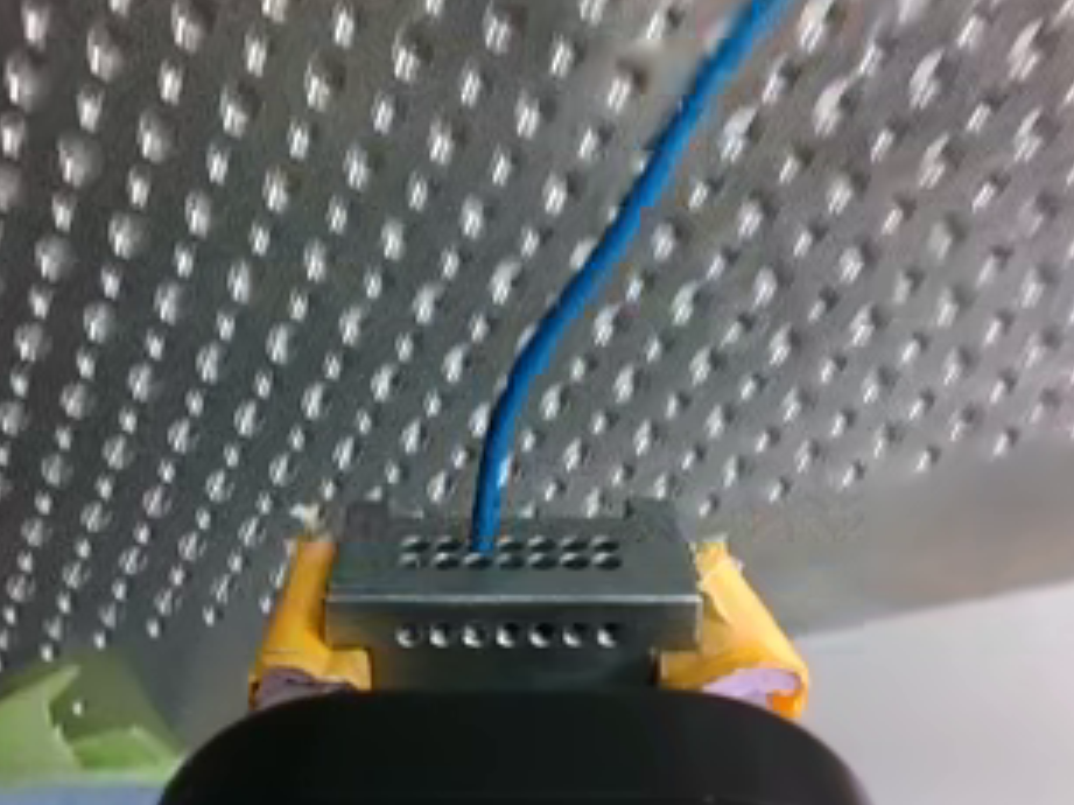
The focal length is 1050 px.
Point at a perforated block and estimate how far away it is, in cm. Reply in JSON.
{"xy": [516, 575], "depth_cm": 11.6}
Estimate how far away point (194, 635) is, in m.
0.35
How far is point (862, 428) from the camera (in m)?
0.28
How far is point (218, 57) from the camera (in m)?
0.22
